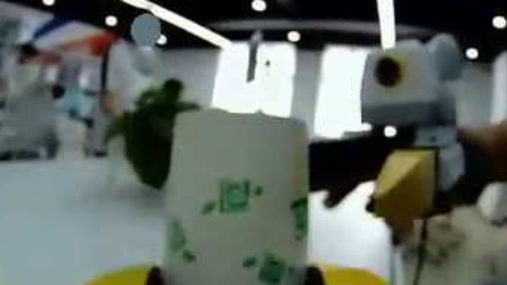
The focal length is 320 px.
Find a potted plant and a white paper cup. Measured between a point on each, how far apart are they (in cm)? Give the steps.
Potted plant: pixel (146, 125), depth: about 74.3 cm
White paper cup: pixel (235, 198), depth: about 9.4 cm
Gap across the image: about 19.9 cm
Depth gap = 74.3 - 9.4 = 64.9 cm
Distance = sqrt(gap across the image^2 + depth gap^2) = sqrt(19.9^2 + 64.9^2) = 67.9 cm
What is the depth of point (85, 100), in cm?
466.7
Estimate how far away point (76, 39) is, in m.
5.103
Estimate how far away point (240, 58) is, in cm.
568.8
